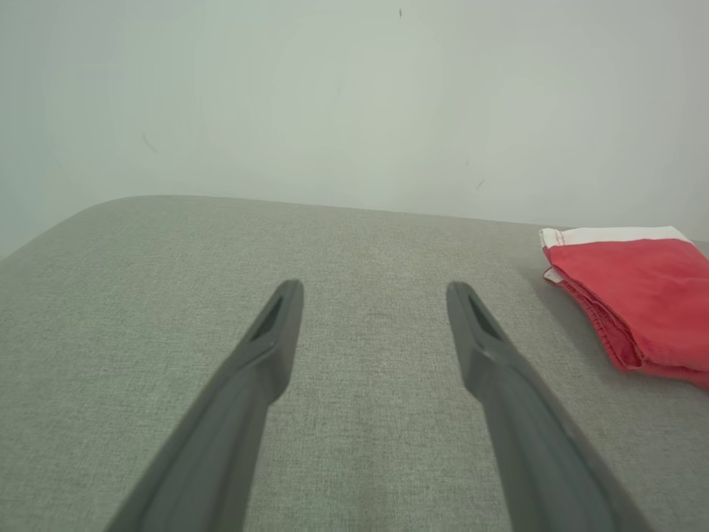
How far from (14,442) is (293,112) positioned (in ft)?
1.817

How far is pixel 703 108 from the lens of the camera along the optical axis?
59.2cm

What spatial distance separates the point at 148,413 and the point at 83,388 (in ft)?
0.158

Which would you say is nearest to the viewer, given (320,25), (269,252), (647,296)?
(647,296)

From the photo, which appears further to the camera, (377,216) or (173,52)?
(173,52)

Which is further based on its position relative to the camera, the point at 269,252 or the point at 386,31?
the point at 386,31

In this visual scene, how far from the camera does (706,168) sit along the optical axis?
64.4 centimetres

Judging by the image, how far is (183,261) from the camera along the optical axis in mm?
327

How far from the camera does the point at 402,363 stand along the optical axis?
9.41 inches

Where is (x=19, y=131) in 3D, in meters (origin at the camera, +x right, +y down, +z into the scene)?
(-0.577, -0.232, 0.608)

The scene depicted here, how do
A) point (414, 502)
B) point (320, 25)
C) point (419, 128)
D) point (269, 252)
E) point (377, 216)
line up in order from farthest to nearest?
point (419, 128), point (320, 25), point (377, 216), point (269, 252), point (414, 502)

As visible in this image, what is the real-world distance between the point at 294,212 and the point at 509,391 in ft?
1.313

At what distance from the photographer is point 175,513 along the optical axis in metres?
0.051

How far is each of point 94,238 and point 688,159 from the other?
947mm

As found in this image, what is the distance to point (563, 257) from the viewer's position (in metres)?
0.301

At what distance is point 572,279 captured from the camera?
10.95 inches

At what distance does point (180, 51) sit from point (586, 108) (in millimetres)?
667

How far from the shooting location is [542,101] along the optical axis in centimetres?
59.2

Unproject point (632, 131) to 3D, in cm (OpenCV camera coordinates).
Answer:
(49.3, -23.8, 61.3)

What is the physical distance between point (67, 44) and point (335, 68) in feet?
1.367

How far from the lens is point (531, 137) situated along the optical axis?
0.619 m

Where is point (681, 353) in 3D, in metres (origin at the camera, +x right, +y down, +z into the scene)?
(0.206, 0.055, 0.211)

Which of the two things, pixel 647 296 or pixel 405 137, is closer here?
pixel 647 296
